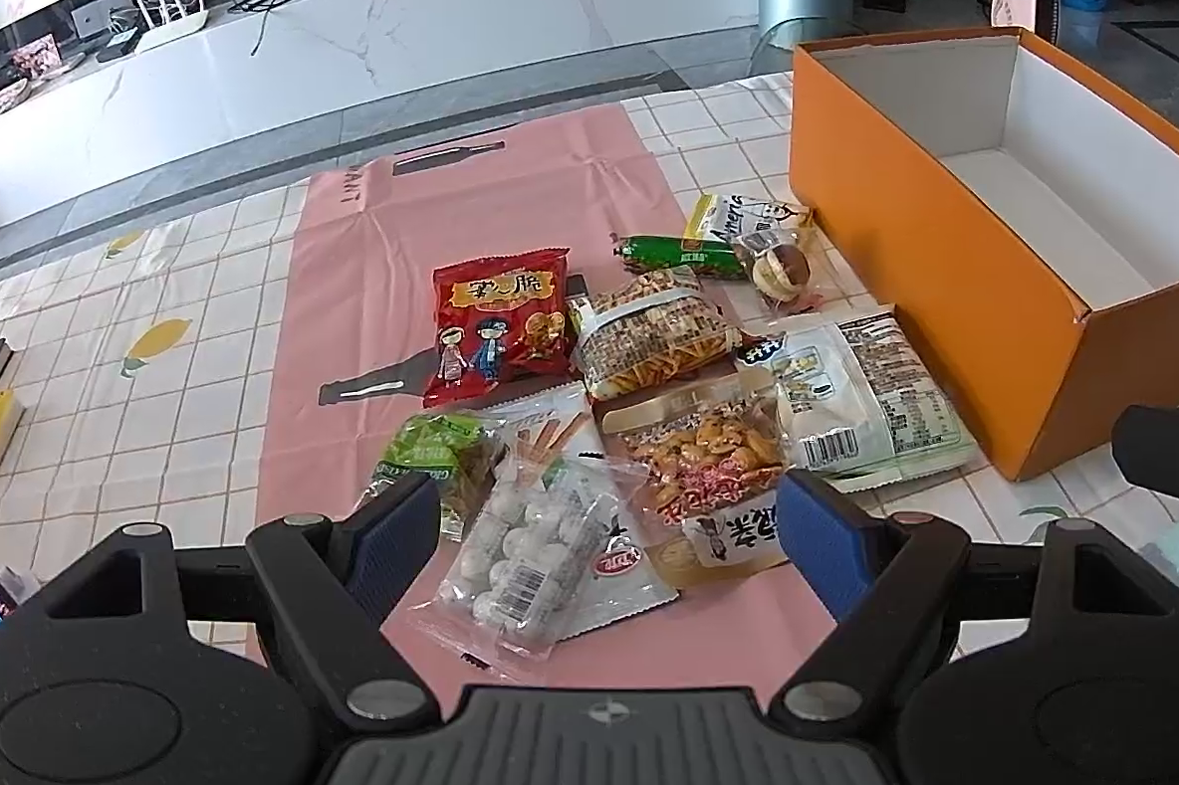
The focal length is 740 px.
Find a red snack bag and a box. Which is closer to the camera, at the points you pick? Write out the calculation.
Red snack bag: pixel (502, 309), depth ≈ 42.6 cm
Box: pixel (1065, 224), depth ≈ 48.2 cm
Comparison: 42.6 < 48.2
Closer to the camera: red snack bag
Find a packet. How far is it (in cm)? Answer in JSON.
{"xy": [866, 417], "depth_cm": 34.1}
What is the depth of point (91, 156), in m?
1.56
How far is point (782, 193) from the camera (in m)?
0.53
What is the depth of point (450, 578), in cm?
30.3
